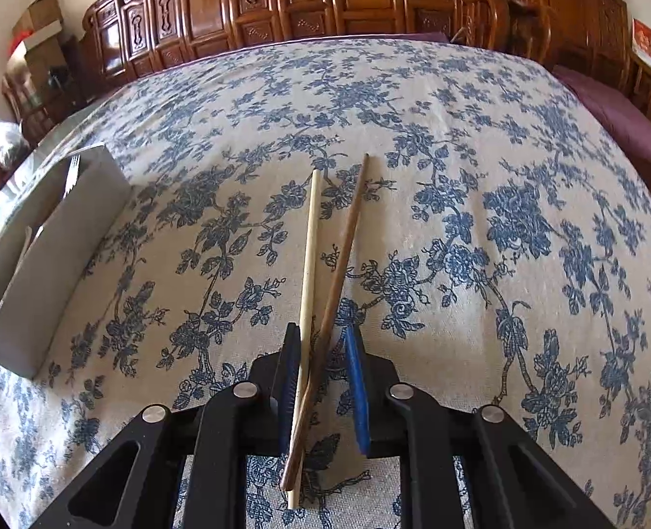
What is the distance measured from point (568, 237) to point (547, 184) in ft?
0.17

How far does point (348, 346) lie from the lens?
0.11 metres

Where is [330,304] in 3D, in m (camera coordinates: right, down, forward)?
(0.002, 0.019, 0.144)

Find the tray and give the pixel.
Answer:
[58,234]

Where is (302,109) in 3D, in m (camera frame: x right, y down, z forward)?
(-0.023, -0.154, 0.267)

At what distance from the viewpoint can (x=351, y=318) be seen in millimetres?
139

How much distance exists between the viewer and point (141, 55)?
3.487 ft

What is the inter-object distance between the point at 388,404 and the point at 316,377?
0.05m

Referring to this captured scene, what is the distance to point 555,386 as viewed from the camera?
0.10 meters

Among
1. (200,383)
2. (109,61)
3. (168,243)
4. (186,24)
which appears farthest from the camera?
(109,61)

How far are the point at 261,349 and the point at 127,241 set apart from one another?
0.15m

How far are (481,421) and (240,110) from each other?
1.126 ft

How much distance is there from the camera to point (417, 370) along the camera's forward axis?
0.12 meters

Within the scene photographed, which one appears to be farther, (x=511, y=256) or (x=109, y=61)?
(x=109, y=61)

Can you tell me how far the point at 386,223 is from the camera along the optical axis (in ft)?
0.56

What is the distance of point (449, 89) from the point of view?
273 millimetres

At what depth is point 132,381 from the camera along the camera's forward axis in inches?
5.07

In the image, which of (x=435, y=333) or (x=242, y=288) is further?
(x=242, y=288)
